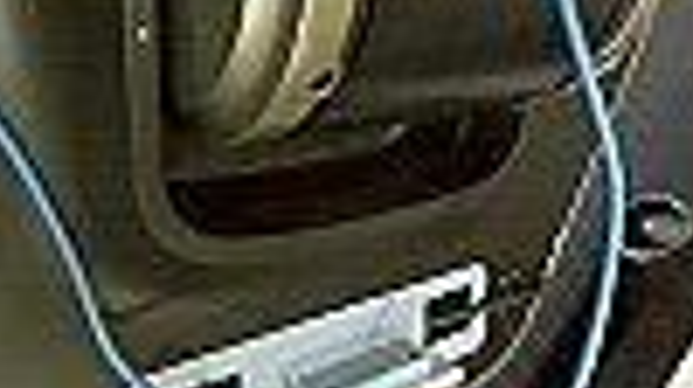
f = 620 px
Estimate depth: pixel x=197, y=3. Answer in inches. The depth is 6.9 inches.
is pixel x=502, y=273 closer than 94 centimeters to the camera yes
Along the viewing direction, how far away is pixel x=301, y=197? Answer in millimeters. 282 millimeters.
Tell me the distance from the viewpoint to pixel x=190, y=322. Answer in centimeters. It's about 24.7 centimeters away.
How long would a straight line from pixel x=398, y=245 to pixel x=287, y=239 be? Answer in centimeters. Close to 9.2 centimeters.
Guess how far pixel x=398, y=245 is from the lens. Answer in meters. Its depth is about 0.318 meters.
